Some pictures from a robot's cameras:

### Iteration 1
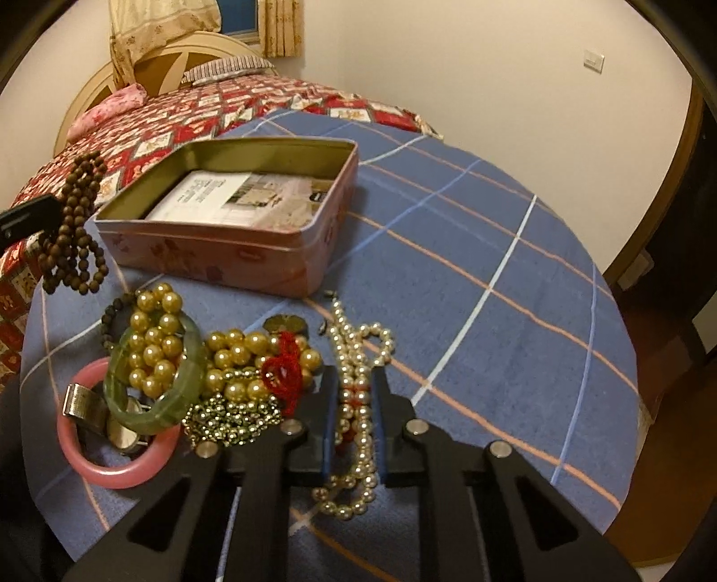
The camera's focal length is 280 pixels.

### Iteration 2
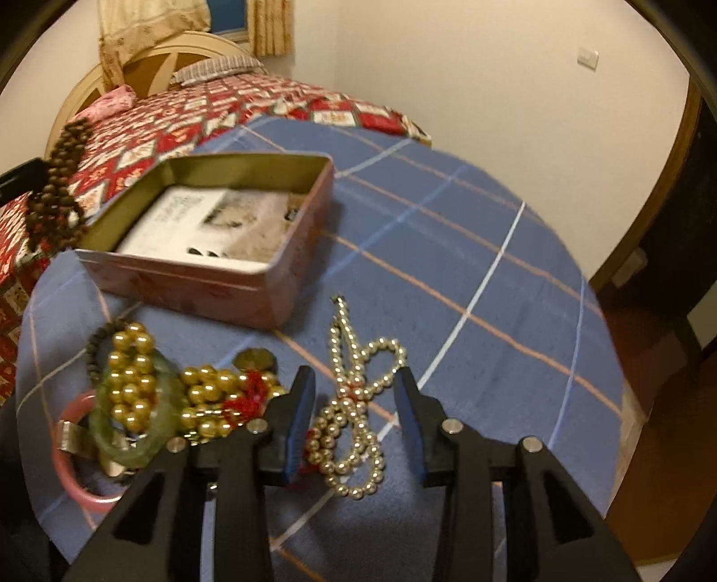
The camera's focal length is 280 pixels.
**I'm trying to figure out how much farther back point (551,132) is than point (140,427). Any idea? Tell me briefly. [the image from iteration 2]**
Roughly 0.644m.

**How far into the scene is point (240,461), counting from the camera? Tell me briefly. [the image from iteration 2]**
The camera is 0.061m from point (240,461).

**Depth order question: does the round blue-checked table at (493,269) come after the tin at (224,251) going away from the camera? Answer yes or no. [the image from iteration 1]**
Yes

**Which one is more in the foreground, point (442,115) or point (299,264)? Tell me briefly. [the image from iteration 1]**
Point (299,264) is the nearer one.

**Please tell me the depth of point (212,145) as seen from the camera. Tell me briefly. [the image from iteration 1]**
Roughly 0.233m.

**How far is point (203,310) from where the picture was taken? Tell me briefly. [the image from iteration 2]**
Roughly 0.154m from the viewpoint.

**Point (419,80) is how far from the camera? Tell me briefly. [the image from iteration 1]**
Close to 1.233m.

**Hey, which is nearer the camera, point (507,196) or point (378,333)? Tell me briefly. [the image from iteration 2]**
Looks like point (378,333).

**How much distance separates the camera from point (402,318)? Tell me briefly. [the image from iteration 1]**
Approximately 0.159m.

